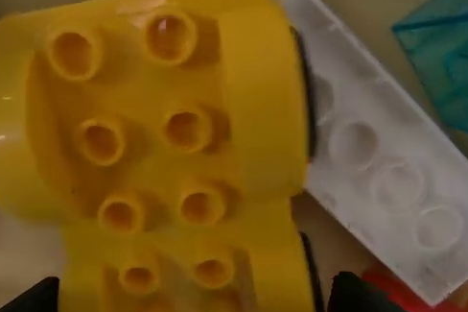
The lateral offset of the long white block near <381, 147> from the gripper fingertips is 4.5 cm right.
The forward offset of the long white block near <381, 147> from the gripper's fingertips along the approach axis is 1.5 cm.
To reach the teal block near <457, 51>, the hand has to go right.
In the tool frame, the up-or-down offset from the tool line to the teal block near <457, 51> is 5.7 cm up.
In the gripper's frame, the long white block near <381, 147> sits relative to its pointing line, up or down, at 3.5 cm up.
